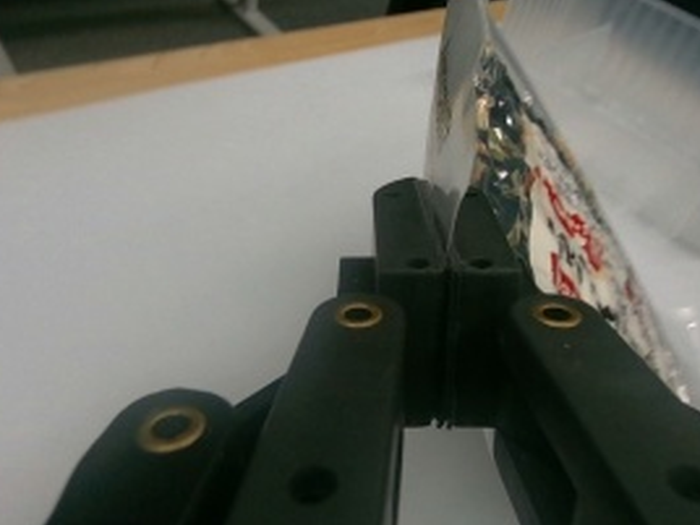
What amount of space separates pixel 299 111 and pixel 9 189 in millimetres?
186

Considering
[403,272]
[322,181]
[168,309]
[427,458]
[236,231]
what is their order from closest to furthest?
[403,272], [427,458], [168,309], [236,231], [322,181]

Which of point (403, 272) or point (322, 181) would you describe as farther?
point (322, 181)

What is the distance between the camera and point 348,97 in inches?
16.95

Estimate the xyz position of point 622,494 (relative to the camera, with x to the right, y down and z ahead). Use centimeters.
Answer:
(2.4, 2.0, 4.8)

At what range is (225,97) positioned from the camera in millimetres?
400

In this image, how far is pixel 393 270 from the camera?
87 millimetres

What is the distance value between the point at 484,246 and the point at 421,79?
1.344ft

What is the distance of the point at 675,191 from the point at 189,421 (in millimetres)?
385

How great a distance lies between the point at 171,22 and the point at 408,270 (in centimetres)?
186.9

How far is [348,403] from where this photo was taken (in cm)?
6.2

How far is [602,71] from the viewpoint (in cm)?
47.7

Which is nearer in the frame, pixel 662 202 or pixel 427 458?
pixel 427 458

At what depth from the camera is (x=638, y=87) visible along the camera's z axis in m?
0.461

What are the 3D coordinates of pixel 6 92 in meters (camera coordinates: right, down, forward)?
(-0.221, -0.110, 0.376)

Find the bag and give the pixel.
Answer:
(515,176)

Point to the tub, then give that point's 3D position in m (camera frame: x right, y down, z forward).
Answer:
[672,97], at (0.266, -0.136, 0.443)

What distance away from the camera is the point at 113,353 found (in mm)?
252

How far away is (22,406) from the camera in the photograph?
0.755 feet
